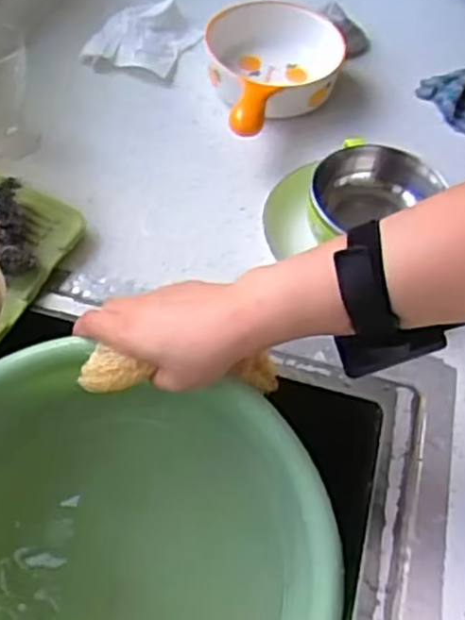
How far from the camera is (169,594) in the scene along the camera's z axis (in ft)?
2.183

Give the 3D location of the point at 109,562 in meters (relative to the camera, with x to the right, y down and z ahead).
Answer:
(-0.109, 0.223, 0.667)

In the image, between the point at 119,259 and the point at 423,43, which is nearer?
the point at 119,259

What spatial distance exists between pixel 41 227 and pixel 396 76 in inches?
18.36

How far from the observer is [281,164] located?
2.411 feet

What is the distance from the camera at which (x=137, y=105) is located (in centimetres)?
77.1

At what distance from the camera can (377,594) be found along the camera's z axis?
0.499 meters

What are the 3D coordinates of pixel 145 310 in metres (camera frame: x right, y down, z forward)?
(-0.060, 0.000, 0.512)

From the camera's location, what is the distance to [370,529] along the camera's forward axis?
0.521m

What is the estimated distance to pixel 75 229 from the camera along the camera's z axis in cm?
63.7

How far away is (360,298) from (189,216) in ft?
0.945

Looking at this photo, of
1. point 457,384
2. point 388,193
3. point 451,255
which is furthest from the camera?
point 388,193

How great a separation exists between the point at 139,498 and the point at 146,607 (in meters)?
0.091

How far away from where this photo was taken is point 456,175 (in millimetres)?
771

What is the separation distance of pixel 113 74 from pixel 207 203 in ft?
0.672

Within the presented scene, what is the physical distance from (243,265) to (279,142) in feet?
0.534

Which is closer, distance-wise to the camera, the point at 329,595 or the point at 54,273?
the point at 329,595

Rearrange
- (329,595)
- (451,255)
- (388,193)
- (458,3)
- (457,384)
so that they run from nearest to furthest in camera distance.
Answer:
(451,255), (329,595), (457,384), (388,193), (458,3)

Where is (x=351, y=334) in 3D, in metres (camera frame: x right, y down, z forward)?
(0.075, 0.015, 0.469)

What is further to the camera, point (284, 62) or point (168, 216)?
point (284, 62)

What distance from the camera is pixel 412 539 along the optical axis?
1.737 ft

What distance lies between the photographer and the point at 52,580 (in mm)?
648

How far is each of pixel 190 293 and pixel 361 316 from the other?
0.402 ft
